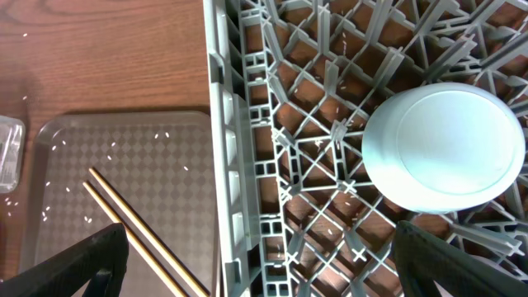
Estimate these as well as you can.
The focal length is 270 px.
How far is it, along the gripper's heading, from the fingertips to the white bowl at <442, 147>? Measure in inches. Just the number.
4.4
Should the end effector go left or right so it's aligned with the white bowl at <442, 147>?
right
